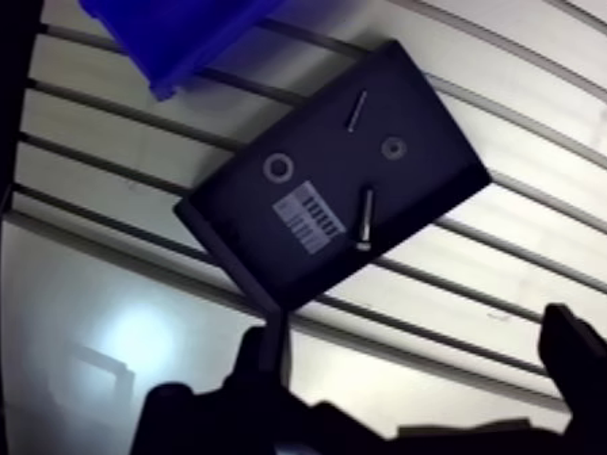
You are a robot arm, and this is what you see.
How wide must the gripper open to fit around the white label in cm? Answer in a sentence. The real width of the white label is roughly 3.6 cm.
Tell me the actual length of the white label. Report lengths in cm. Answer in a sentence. The maximum extent of the white label is roughly 5.1 cm.
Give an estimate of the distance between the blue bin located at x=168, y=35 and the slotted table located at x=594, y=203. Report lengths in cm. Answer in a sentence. distance from the blue bin to the slotted table is roughly 36.8 cm
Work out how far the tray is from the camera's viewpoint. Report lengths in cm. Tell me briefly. The tray lies at roughly 41.5 cm from the camera.
